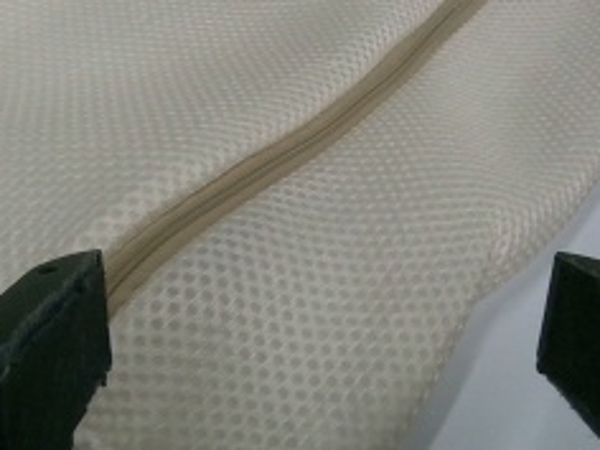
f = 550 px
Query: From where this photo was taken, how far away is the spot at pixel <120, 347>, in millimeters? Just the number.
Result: 112
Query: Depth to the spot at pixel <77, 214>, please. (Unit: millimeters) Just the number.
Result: 156
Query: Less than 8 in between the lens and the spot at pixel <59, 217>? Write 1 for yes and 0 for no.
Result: 1
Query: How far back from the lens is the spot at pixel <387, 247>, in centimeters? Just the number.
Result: 16.4
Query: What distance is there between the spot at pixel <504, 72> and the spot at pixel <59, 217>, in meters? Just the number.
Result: 0.176
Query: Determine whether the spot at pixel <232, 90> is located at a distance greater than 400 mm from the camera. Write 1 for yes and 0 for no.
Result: 0
